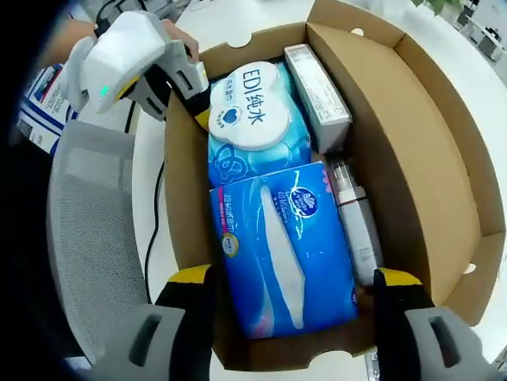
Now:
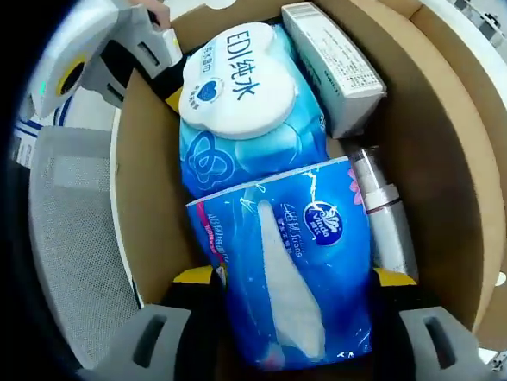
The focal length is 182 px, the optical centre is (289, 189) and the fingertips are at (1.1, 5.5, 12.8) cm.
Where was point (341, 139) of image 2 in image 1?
[325, 154]
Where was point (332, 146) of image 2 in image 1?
[316, 158]
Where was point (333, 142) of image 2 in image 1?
[318, 156]
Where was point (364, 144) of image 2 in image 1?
[343, 157]
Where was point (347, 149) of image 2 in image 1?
[329, 161]
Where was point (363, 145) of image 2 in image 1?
[343, 158]
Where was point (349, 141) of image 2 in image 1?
[332, 155]
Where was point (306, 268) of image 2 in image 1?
[292, 231]
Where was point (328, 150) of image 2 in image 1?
[312, 160]
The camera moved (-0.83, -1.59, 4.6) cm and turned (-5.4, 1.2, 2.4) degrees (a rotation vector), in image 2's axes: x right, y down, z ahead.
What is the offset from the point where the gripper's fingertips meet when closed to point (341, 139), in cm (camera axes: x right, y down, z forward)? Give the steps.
Match in image 1: (325, 154)
Lens distortion: small
Corrected for the turn = (325, 154) rotated by (5.4, -1.2, -2.4) degrees = (320, 135)
Parallax in x = 320 - 341 = -21 px
Pixels from centre = 320 - 289 = 31 px
Depth = (focal length · move right - pixels from centre · move ahead) / parallax = (182 · (-0.83) - 31 · 4.6) / (-21) = (-151.06 - 142.6) / (-21) = -293.66 / (-21) = 14.0 cm
Right of the camera ≈ 4.2 cm
Down from the camera ≈ -4.0 cm
From the fingertips = (right, down, depth) - fingertips = (4.2, -4.0, 14.0) - (1.1, 5.5, 12.8) = (3.1, -9.5, 1.2) cm
Between the fingers? no
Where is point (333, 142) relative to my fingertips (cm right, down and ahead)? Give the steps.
Match in image 1: (318, 156)
Lens distortion: small
Corrected for the turn = (318, 156) rotated by (5.4, -1.2, -2.4) degrees = (313, 137)
Parallax in x = 313 - 333 = -20 px
Pixels from centre = 313 - 289 = 24 px
Depth = (focal length · move right - pixels from centre · move ahead) / parallax = (182 · (-0.83) - 24 · 4.6) / (-20) = (-151.06 - 110.4) / (-20) = -261.46 / (-20) = 13.1 cm
Right of the camera = (x - centre x) · depth / focal length = (333 - 289) · 13.1 / 182 = 3.2 cm
Down from the camera = (y - centre y) · depth / focal length = (142 - 189) · 13.1 / 182 = -3.4 cm
From the fingertips = (right, down, depth) - fingertips = (3.2, -3.4, 13.1) - (1.1, 5.5, 12.8) = (2.1, -8.9, 0.3) cm
Between the fingers? no
